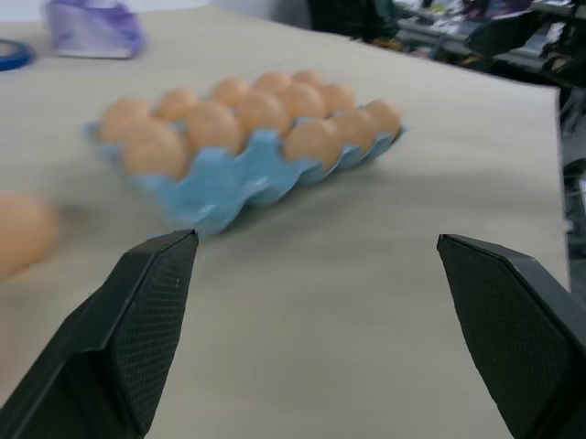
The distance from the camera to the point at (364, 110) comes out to 33.0 cm.
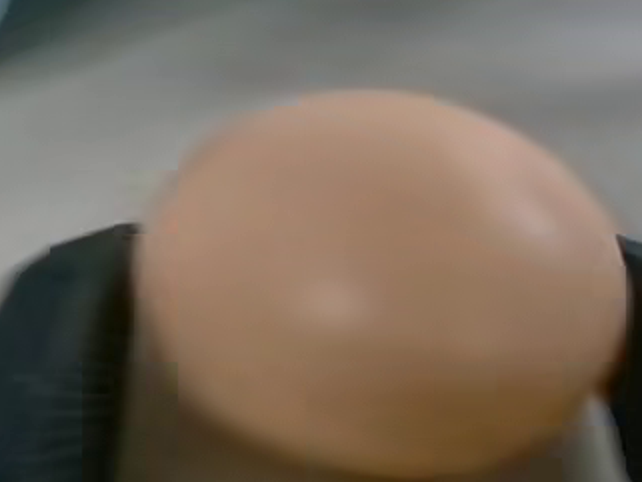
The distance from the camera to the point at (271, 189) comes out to 8.0 cm.
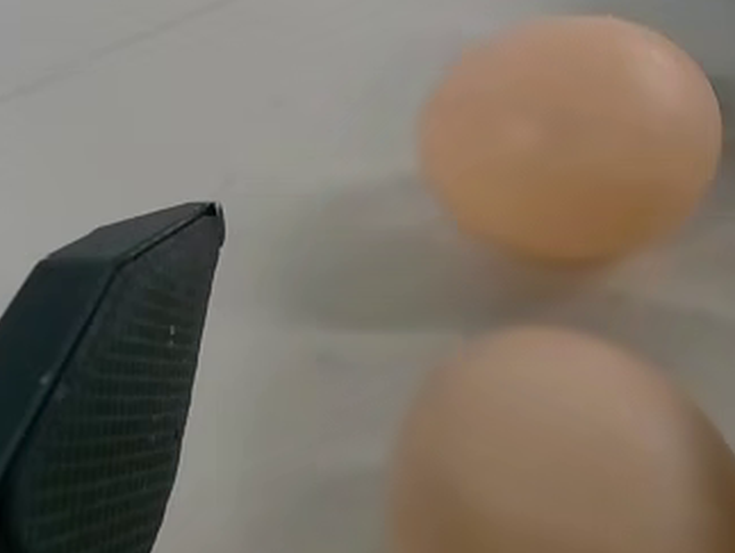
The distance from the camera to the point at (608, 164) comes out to 13.3 cm.
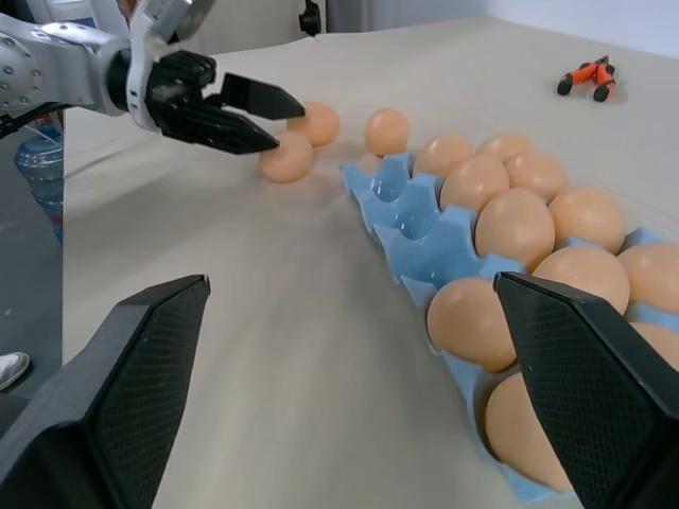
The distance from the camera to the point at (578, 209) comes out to 23.7 cm.
